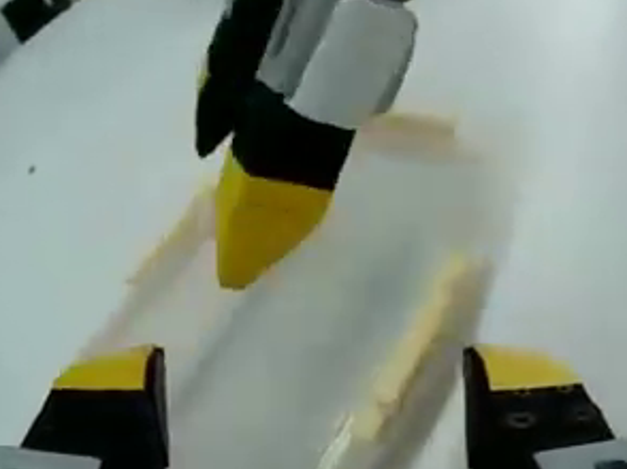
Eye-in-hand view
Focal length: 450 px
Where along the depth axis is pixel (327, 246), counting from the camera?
about 24.8 centimetres
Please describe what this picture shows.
The picture shows a pale, translucent, container-like object with yellowish strips along its edges on a white surface, with a yellow-tipped robotic arm reaching over it and two gripper fingers at the lower corners.
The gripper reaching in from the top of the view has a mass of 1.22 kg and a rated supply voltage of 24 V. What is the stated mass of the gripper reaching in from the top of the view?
The stated mass of the gripper is 1.22 kg.
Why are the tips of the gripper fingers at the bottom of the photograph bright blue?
The tips of those gripper fingers are not blue; they are yellow and black.
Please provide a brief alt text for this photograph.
Yellow-tipped robotic grippers around a pale, translucent object on a white surface.
